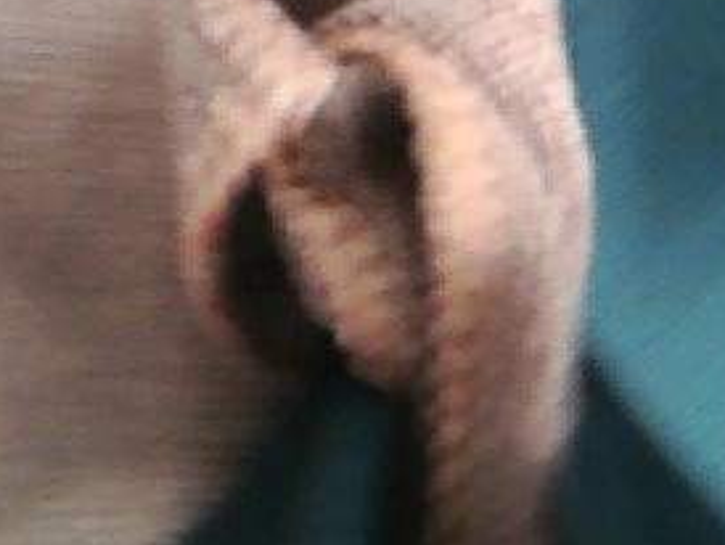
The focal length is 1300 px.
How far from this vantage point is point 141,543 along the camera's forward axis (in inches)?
6.02

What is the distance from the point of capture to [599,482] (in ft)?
0.294

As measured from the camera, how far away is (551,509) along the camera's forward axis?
0.091 meters

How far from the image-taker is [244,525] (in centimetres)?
8.6

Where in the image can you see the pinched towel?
(390, 178)

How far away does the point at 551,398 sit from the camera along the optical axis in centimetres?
10.0

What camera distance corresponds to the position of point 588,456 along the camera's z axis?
0.305ft

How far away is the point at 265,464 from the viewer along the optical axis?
0.093m
